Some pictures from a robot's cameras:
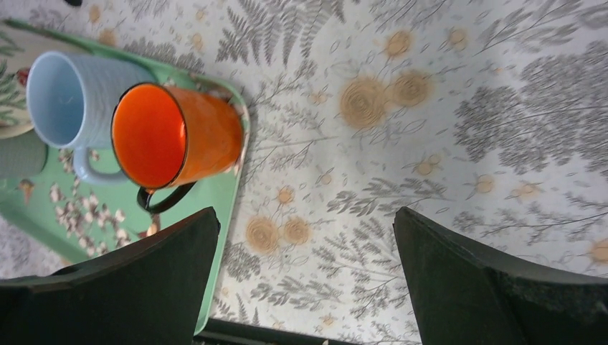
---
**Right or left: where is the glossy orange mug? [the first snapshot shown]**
Left

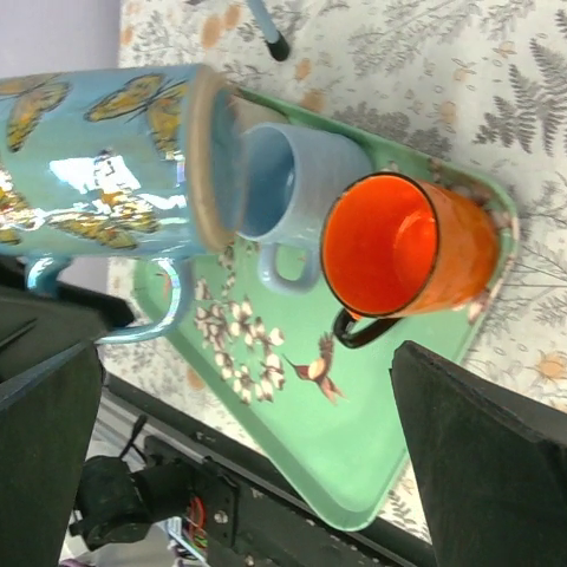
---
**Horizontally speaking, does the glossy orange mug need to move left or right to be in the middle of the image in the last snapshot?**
Left

